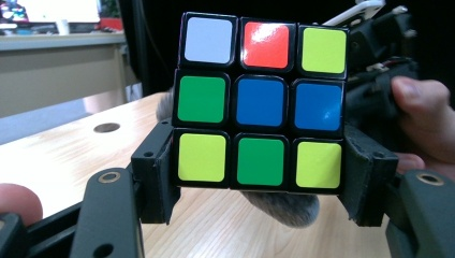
I need the width of the scrambled puzzle cube at pixel (261, 73). [centimetres] Number only.
6.2
Let me know the depth of the scrambled puzzle cube at pixel (261, 73). [centimetres] Number only.
8.6
